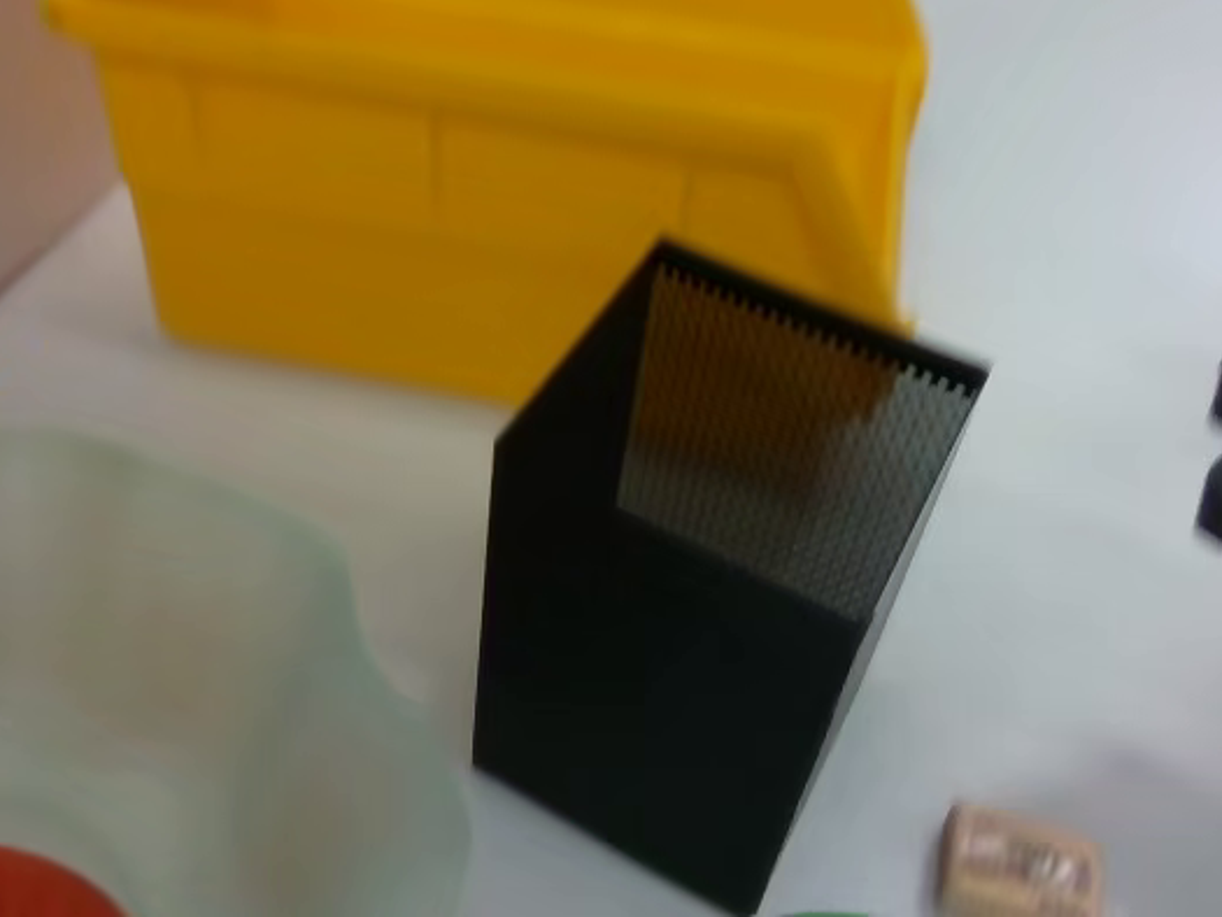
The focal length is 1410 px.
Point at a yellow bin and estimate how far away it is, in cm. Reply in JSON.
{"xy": [436, 54], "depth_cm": 33.4}
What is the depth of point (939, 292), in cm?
46.7
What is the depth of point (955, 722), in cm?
35.4
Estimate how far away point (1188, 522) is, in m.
0.40
